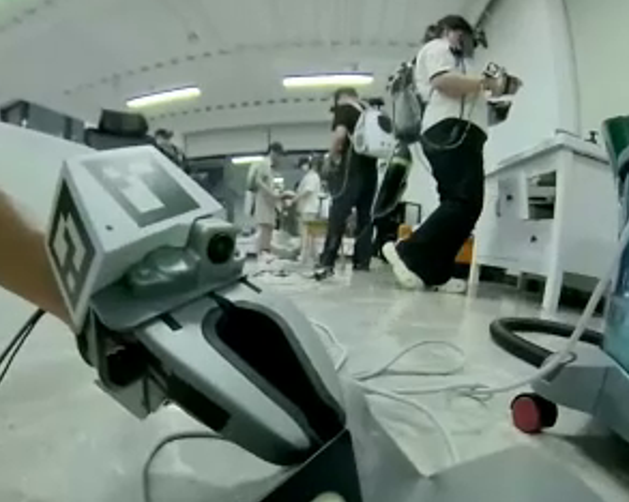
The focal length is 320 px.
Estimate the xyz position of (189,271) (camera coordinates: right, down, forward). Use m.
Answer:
(-0.066, 0.009, 0.169)

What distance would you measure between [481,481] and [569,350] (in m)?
0.187

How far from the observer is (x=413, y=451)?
27.4cm

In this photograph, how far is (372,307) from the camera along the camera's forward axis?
1079 mm

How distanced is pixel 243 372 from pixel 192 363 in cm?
2.5

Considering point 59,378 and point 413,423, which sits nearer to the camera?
point 413,423

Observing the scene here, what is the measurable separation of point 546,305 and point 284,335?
5.542 ft

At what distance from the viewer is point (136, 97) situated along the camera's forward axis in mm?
4822

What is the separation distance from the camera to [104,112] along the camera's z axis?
1962mm

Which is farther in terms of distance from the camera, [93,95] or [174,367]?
[93,95]

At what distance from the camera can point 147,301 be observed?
15.0cm

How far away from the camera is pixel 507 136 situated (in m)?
2.905

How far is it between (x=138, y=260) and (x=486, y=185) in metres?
2.483

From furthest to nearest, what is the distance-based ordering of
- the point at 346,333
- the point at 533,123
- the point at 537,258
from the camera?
the point at 533,123 > the point at 537,258 > the point at 346,333

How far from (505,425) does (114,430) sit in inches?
18.12

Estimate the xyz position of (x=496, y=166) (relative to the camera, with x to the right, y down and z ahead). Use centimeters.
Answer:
(114.7, -58.6, 205.6)

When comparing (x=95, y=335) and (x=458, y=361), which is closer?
(x=95, y=335)

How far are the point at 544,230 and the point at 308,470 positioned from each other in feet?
6.027

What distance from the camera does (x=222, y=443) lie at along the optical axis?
268 millimetres

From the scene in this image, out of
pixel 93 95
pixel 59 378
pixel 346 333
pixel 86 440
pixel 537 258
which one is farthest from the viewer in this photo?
pixel 93 95

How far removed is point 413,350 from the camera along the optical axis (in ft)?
2.009

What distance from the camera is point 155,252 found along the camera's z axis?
161mm

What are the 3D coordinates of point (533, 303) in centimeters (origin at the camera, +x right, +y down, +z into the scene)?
(114.7, 20.4, 156.6)
